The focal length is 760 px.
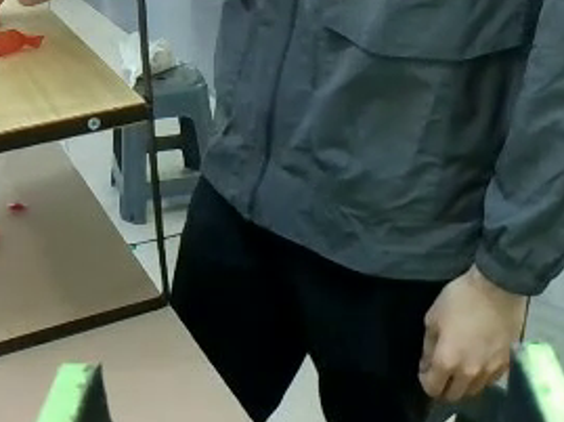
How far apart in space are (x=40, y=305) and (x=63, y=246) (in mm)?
81

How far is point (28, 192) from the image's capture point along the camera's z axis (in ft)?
2.311

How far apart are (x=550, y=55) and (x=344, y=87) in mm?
171

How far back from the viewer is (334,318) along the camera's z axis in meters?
0.734

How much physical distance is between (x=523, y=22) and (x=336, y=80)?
5.85 inches

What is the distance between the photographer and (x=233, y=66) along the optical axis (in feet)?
2.287

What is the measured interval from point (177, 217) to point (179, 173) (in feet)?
0.761

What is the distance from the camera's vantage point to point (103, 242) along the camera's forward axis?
0.630 m

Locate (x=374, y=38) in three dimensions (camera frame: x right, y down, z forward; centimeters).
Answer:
(6.7, -12.3, 53.0)

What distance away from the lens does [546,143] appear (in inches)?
17.86

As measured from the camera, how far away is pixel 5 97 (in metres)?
0.477

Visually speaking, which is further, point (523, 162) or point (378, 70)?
point (378, 70)

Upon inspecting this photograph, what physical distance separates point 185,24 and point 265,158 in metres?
3.000

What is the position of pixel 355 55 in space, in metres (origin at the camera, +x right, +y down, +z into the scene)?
(0.055, -0.116, 0.555)

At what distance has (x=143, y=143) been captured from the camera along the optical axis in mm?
2304

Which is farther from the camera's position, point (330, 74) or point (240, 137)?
point (240, 137)

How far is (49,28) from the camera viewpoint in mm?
619

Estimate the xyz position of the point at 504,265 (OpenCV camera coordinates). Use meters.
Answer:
(0.147, 0.037, 0.486)

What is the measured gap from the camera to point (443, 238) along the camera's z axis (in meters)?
0.598

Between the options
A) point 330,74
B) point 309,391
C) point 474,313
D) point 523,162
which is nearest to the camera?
point 523,162

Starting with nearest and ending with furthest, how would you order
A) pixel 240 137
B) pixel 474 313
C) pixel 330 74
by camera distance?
1. pixel 474 313
2. pixel 330 74
3. pixel 240 137

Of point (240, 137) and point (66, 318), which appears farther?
point (240, 137)

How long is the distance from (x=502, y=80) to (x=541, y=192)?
115 millimetres
